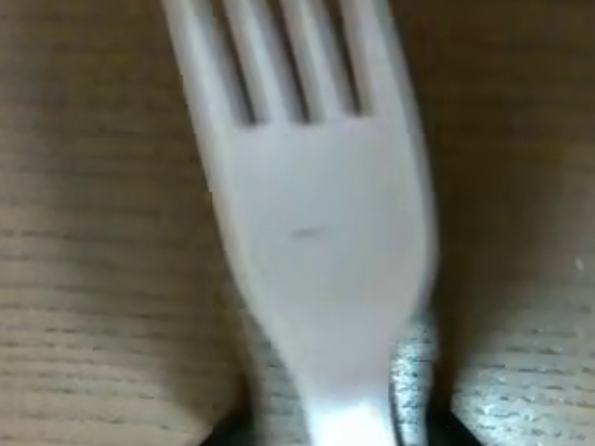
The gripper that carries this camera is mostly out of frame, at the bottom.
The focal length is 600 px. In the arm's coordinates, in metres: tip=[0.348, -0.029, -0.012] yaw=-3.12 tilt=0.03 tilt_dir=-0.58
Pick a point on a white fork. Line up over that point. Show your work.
White fork: at (315, 167)
Where the gripper would land: (327, 438)
Error right in the picture ≈ -0.001 m
Error up in the picture ≈ 0.047 m
Picture right, in the arm's axes = (cos(yaw), sin(yaw)) = (cos(-3.12), sin(-3.12)) = (-1.000, -0.022)
Picture up, in the arm's axes = (-sin(yaw), cos(yaw)) = (0.022, -1.000)
Move = error right · picture right + error up · picture up = -0.001 · (-1.000, -0.022) + 0.047 · (0.022, -1.000) = (0.002, -0.047) m
New position = tip + move = (0.348, -0.029) + (0.002, -0.047) = (0.350, -0.076) m
Length of the move = √(0.002² + (-0.047)²) = 0.047 m
Already lined up (within 0.02 m)? 0.047 ≥ 0.02, so no
